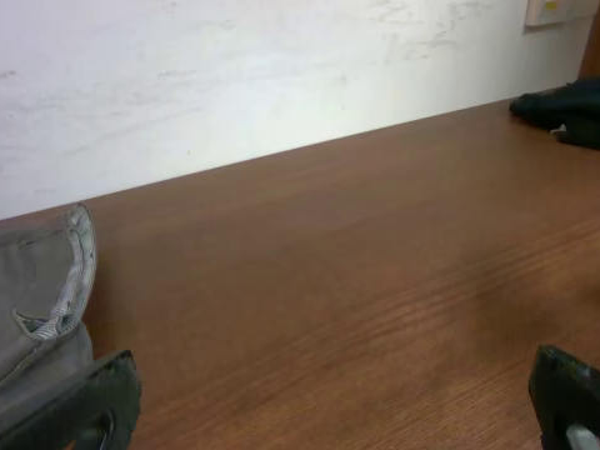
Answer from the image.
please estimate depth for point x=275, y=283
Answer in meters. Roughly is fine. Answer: 0.40 meters
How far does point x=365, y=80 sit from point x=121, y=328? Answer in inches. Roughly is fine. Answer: 21 inches
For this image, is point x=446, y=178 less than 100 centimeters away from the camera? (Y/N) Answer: Y
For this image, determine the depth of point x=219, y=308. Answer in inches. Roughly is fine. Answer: 15 inches
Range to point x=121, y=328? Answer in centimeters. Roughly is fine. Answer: 37 centimeters
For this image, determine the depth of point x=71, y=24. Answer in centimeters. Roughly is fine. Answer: 50 centimeters
